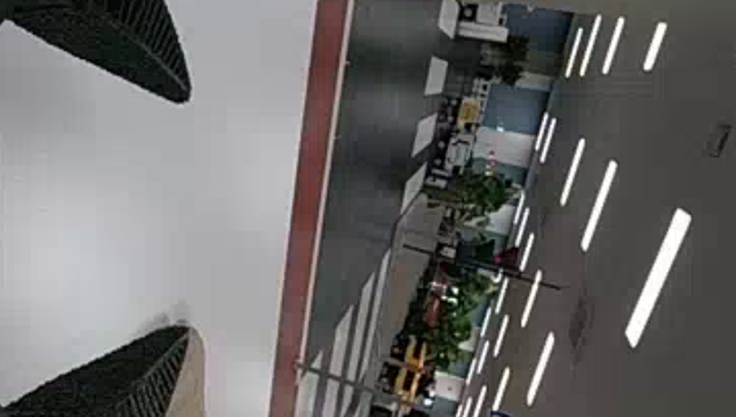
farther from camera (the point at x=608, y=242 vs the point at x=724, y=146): The point at x=608, y=242.
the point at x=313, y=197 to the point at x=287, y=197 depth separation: 8.6ft.
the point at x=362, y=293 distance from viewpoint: 18.0ft.
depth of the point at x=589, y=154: 23.8ft.
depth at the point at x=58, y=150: 0.8ft.
